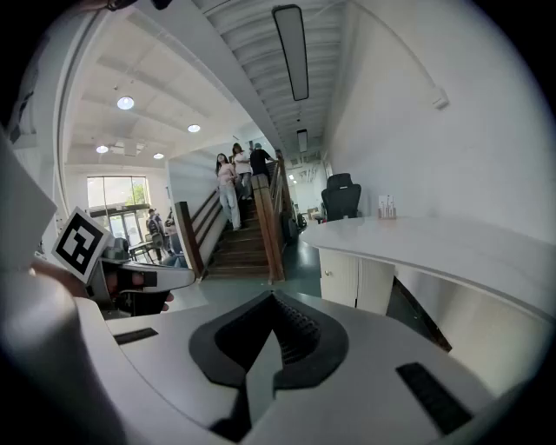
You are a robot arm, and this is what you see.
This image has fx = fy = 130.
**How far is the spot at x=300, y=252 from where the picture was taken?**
238.4 centimeters.

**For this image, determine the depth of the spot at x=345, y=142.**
178.0 centimeters.

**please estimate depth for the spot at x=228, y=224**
285.6 centimeters.

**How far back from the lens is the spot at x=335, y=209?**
159.8 centimeters.

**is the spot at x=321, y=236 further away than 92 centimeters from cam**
No.

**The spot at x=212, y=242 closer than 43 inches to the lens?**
No.

